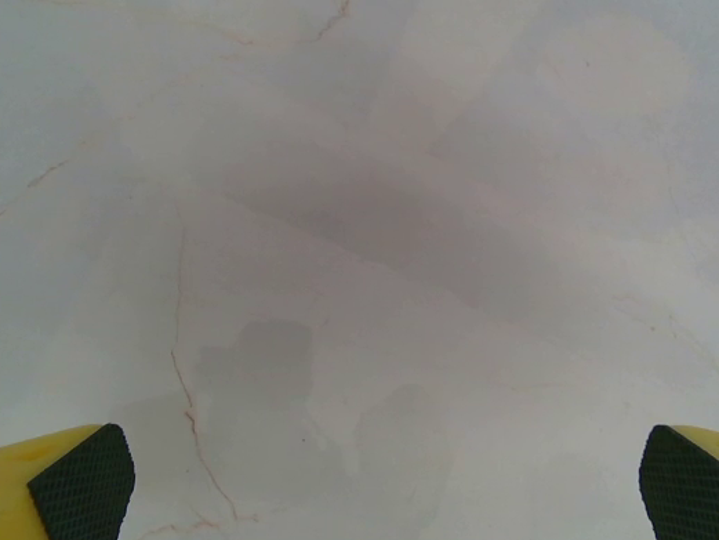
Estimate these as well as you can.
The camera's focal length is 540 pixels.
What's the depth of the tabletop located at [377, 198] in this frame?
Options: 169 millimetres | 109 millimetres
169 millimetres
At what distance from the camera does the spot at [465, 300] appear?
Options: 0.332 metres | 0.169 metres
0.169 metres
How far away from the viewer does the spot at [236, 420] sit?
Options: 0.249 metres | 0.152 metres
0.152 metres
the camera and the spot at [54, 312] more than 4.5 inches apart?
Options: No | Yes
Yes
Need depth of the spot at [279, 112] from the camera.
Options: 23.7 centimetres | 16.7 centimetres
16.7 centimetres
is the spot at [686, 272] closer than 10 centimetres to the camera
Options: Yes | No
No
